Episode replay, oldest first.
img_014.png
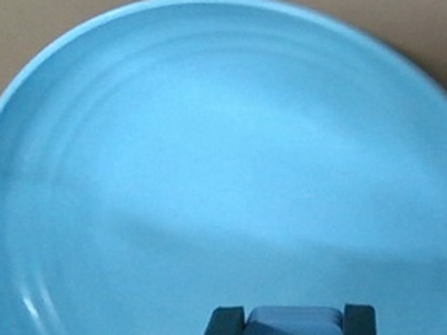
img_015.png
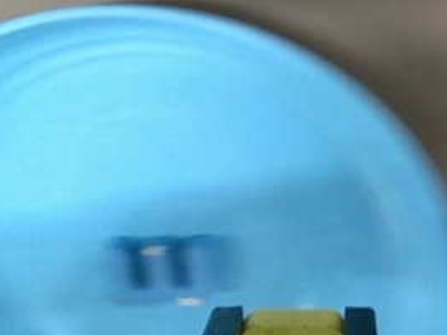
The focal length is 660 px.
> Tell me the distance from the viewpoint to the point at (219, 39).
Roughly 18.7 centimeters.
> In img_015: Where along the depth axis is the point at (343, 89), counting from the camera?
About 17.9 centimeters.
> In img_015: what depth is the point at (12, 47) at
I'd say 19.8 centimeters.
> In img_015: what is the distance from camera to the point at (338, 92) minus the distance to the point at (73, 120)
My estimate is -3.6 centimeters.
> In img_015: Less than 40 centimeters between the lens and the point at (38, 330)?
yes
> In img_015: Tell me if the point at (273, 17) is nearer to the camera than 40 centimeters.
yes
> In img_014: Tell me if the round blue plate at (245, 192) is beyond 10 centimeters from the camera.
yes
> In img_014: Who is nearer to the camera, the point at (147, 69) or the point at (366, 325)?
The closer one is the point at (366, 325).
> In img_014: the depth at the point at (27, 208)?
Depth: 25.1 centimeters.
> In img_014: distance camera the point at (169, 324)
About 25.6 centimeters.
